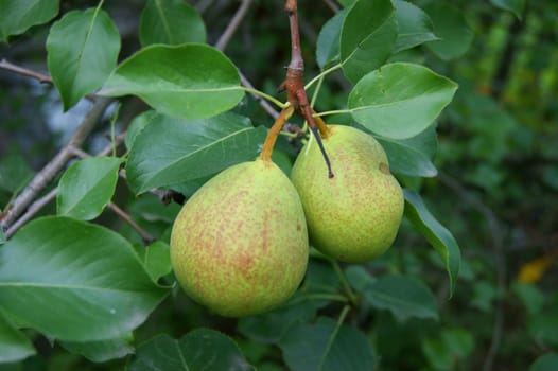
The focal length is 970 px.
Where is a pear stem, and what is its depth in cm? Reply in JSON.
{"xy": [275, 133], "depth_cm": 46.1}
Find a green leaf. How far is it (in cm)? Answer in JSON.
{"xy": [178, 80], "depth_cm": 45.0}
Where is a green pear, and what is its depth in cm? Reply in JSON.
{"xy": [241, 241], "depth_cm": 42.3}
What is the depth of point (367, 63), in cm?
50.4
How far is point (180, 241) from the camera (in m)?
0.439
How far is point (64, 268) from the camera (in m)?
0.427
